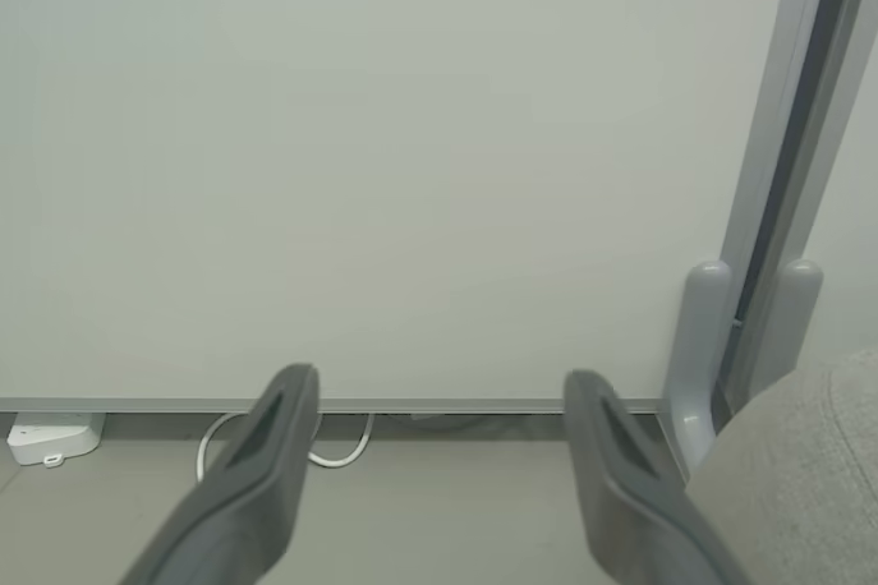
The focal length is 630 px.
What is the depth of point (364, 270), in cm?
57.7
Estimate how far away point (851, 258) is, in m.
0.551
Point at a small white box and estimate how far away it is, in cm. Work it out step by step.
Pixel: (49, 437)
Edge pixels: (8, 440), (100, 440)
Size in the image = 100 - 8 = 92 px
Physical size ~ 10.0 cm
Distance from the camera = focal length * physical size / size in the image = 630 * 10.0 / 92 = 68.5 cm
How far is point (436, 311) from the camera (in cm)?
60.1
